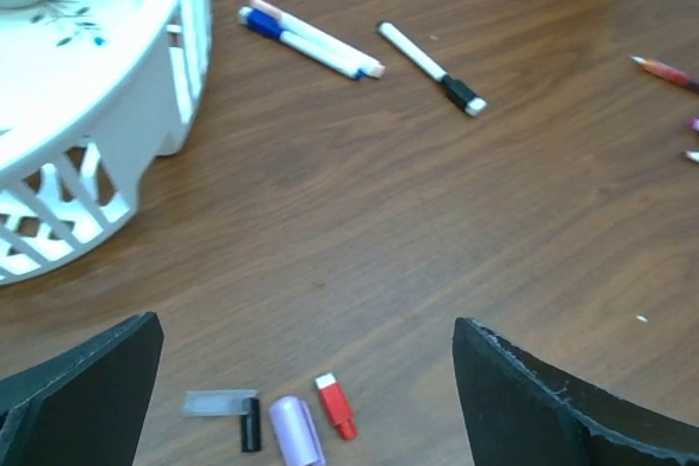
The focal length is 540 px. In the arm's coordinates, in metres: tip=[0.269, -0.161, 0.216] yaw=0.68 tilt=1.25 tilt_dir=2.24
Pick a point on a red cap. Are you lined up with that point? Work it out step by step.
Red cap: pixel (336, 407)
Going straight down, the gripper lands at: (302, 405)
Offset right in the picture: about 0.020 m
Offset up in the picture: about 0.001 m
Picture right, in the arm's axes = (cos(yaw), sin(yaw)) = (cos(0.68), sin(0.68)) = (0.778, 0.629)
Picture up, in the arm's axes = (-sin(yaw), cos(yaw)) = (-0.629, 0.778)
Move = offset right * picture right + offset up * picture up = 0.020 * (0.778, 0.629) + 0.001 * (-0.629, 0.778) = (0.015, 0.013) m
Goal = tip + move = (0.269, -0.161) + (0.015, 0.013) = (0.284, -0.148) m
Length of the move = sqrt(0.015^2 + 0.013^2) = 0.01985 m
Lined up (within 0.02 m)? 0.01985 < 0.02, so yes
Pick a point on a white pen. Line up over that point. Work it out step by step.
White pen: pixel (293, 25)
Going straight down, the gripper lands at: (302, 405)
Offset right in the picture: about -0.015 m
Offset up in the picture: about 0.290 m
Picture right, in the arm's axes = (cos(yaw), sin(yaw)) = (cos(0.68), sin(0.68)) = (0.778, 0.629)
Picture up, in the arm's axes = (-sin(yaw), cos(yaw)) = (-0.629, 0.778)
Move = offset right * picture right + offset up * picture up = -0.015 * (0.778, 0.629) + 0.290 * (-0.629, 0.778) = (-0.194, 0.216) m
Goal = tip + move = (0.269, -0.161) + (-0.194, 0.216) = (0.075, 0.055) m
Length of the move = sqrt((-0.194)^2 + 0.216^2) = 0.290 m
Already lined up (within 0.02 m)? 0.290 >= 0.02, so no
